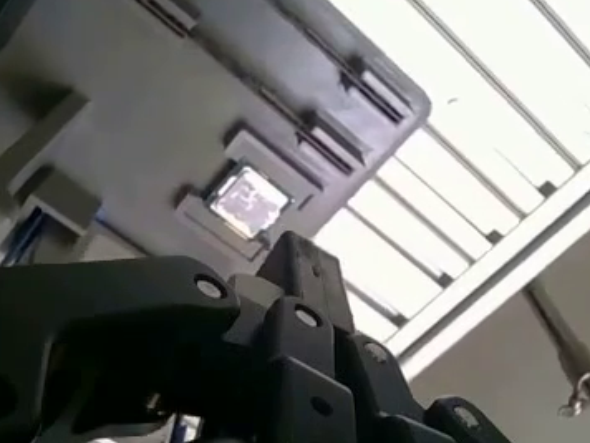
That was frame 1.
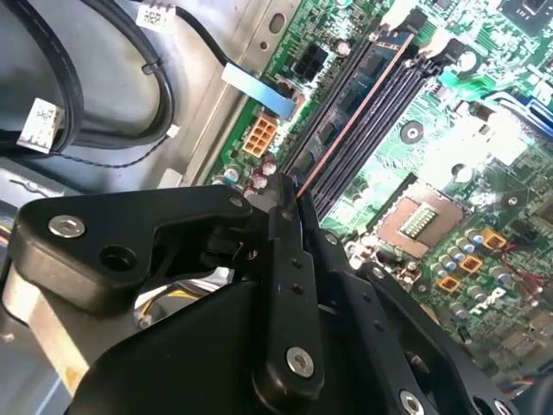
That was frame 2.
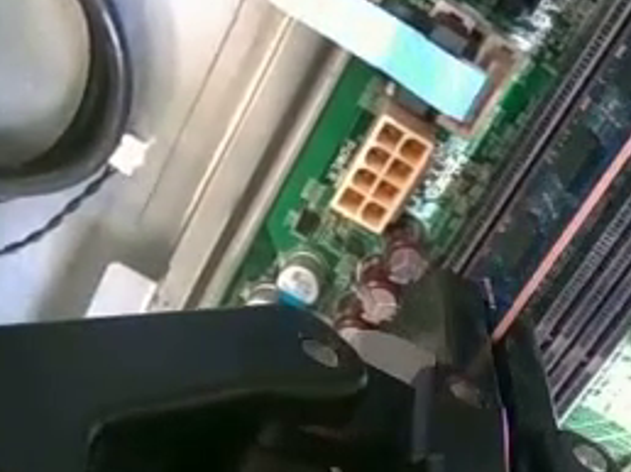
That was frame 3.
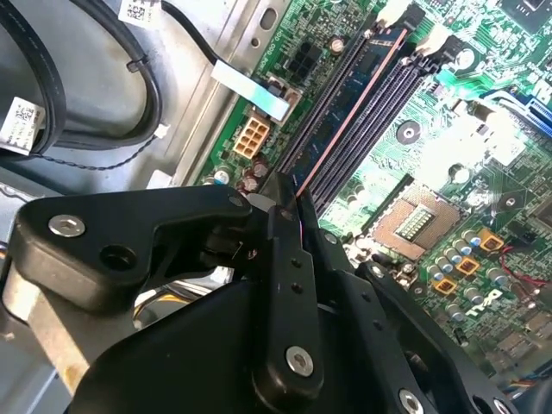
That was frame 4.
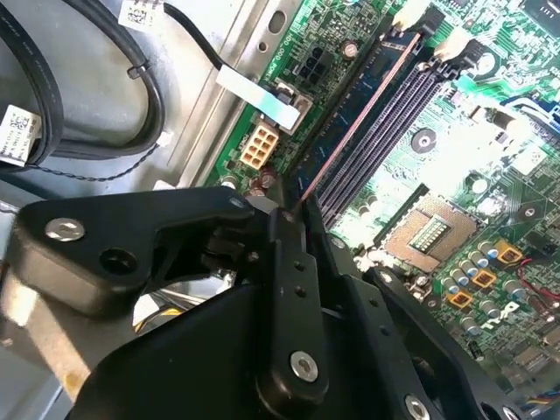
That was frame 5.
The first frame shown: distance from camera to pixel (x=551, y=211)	39 cm.
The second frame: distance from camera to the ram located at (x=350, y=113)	16 cm.
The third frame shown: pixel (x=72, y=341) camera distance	9 cm.
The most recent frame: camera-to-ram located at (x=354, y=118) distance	13 cm.
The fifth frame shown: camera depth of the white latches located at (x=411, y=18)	12 cm.
